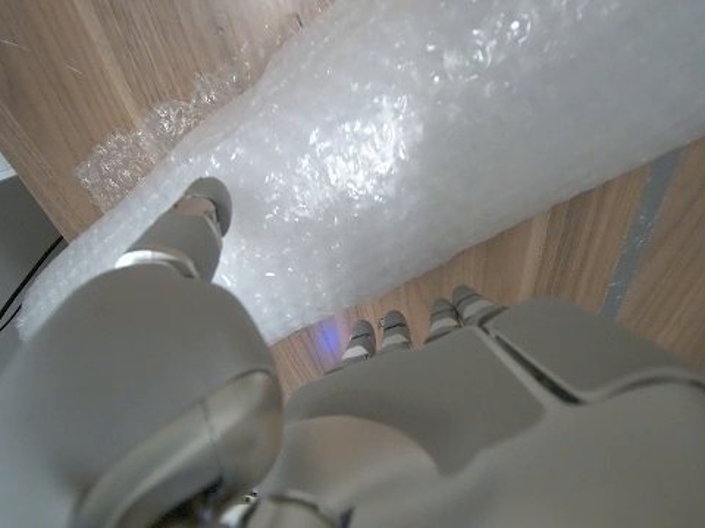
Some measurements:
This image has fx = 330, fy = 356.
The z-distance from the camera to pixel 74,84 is 8.0 in.
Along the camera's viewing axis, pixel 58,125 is 8.5 in out.
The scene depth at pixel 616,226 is 10.6 in.
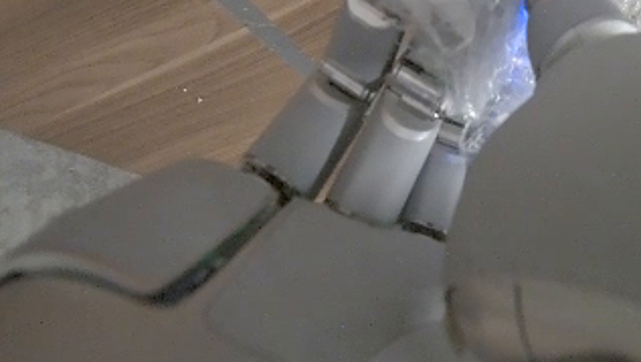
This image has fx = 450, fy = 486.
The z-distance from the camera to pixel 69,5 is 13.1 in.
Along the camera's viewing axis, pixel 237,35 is 14.4 in out.
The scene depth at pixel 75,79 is 15.6 in.
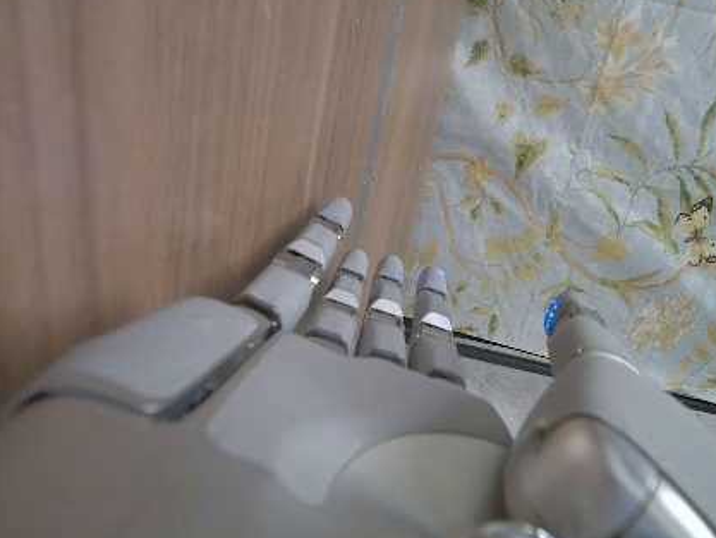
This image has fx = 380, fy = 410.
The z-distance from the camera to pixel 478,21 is 17.6 in.
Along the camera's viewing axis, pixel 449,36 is 15.5 in out.
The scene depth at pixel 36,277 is 3.5 in.
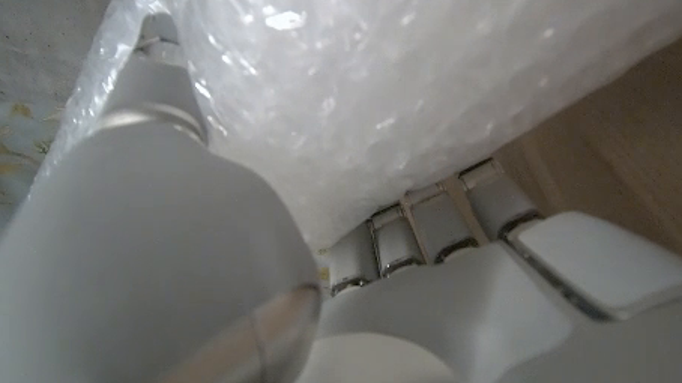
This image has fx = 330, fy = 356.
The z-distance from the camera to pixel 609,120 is 7.8 in.
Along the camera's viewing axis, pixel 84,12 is 29.9 in out.
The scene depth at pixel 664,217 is 6.2 in.
